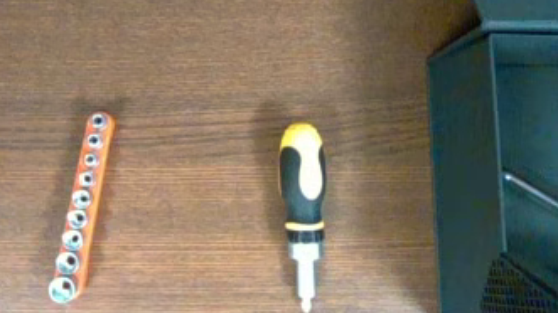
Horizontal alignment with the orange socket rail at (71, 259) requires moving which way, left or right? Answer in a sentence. From the hand's current position, the orange socket rail at (71, 259) is to the left.
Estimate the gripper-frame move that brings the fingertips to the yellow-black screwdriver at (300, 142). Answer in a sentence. In the end effector's own frame, reaching the yellow-black screwdriver at (300, 142) takes a move of 45 millimeters to the right, 108 millimeters down and 226 millimeters forward.
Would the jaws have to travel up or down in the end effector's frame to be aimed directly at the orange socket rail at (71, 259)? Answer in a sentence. In the gripper's own frame, the vertical direction toward the orange socket rail at (71, 259) is down.
